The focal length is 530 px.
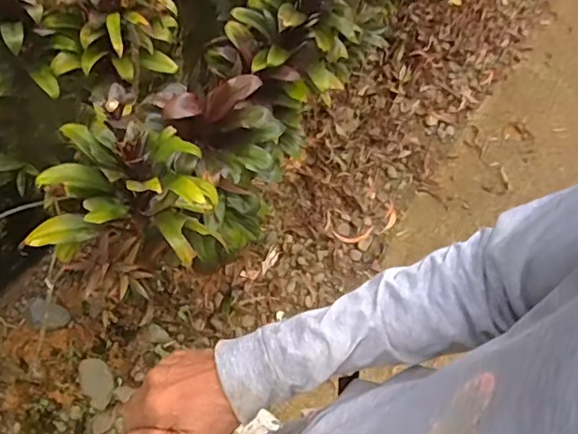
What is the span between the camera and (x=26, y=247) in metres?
0.546

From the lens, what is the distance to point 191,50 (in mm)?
1549

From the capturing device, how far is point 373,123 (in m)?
2.052

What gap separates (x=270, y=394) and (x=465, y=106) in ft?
6.974

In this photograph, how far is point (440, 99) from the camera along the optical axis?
7.566ft

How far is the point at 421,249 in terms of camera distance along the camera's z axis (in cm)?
180.2

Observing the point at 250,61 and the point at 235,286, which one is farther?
the point at 235,286

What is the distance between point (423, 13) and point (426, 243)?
47.90 inches

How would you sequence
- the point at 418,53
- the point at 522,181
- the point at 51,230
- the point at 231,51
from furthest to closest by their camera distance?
the point at 418,53
the point at 522,181
the point at 231,51
the point at 51,230

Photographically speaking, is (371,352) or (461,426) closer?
(461,426)

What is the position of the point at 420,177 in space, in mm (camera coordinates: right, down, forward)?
(474, -143, 1994)

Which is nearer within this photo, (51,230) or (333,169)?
(51,230)

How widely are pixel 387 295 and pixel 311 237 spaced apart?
4.078 ft

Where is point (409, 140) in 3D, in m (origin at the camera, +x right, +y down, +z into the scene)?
(0.453, -0.288, 2.087)

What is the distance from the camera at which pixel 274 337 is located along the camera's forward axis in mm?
436

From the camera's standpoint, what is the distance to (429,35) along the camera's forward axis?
2442 millimetres

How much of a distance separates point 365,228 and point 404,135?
1.645ft

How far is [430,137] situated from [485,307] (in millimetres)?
1812

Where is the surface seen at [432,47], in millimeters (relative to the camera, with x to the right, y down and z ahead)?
(618, -737, 2420)

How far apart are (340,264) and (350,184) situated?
316mm

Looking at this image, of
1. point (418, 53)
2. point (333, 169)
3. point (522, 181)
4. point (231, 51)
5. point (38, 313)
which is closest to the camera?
point (231, 51)

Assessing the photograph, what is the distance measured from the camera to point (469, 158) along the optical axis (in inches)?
83.61

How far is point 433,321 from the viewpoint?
0.423m
